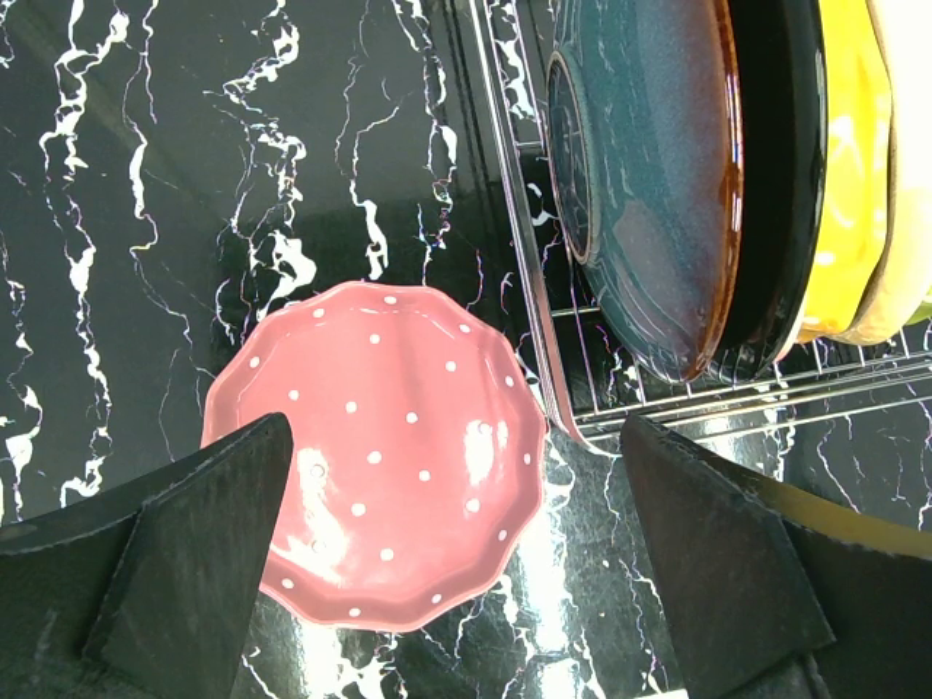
- Relative to the gripper, how far over to the left or right is the pink plate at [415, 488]? Answer in a sentence.
- I need to move sideways to line up with the pink plate, and the move is 29 mm to the left.
